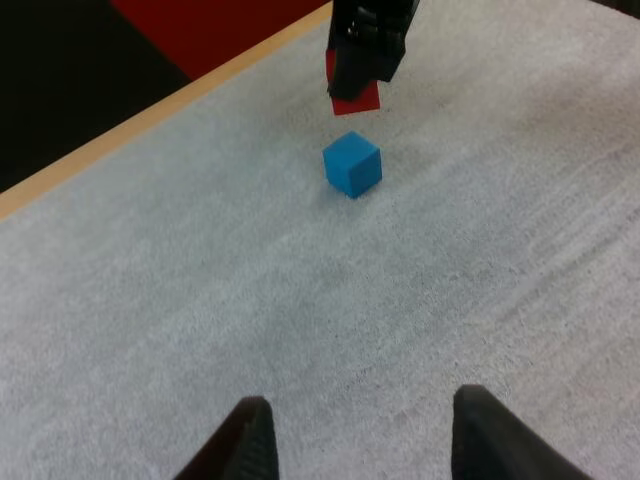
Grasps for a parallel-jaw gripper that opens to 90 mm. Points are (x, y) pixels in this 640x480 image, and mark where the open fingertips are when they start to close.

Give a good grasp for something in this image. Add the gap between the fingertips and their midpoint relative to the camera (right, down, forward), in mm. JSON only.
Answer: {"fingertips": [[321, 190], [384, 155]], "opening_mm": 72, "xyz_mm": [19, -75, 580]}

